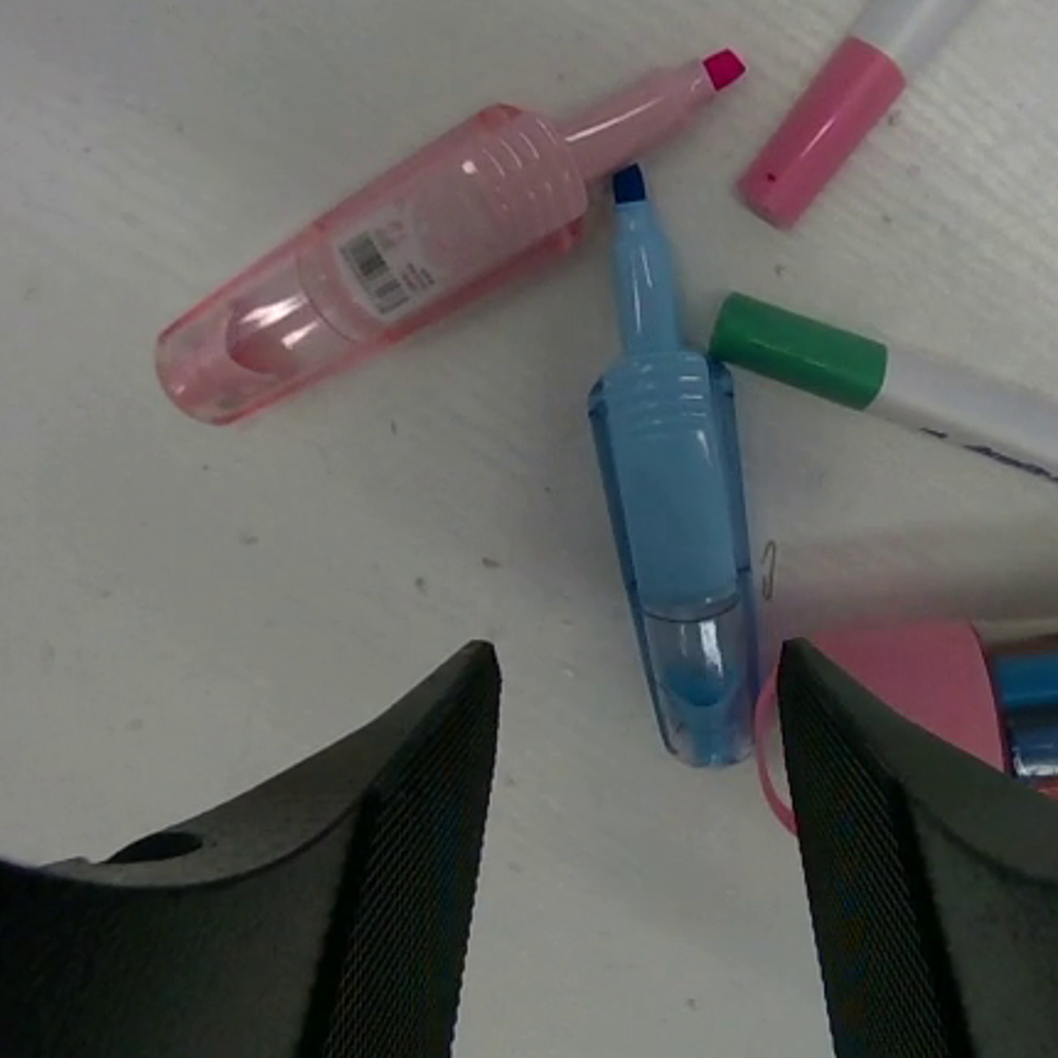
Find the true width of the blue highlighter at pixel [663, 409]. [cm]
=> about 2.6 centimeters
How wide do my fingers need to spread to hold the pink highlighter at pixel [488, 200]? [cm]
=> about 2.5 centimeters
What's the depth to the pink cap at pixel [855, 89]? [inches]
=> about 6.1 inches
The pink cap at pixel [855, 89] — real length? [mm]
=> about 31 millimeters
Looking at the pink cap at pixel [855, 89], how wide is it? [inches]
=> about 0.5 inches
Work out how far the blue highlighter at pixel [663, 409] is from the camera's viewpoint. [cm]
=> about 17.1 centimeters
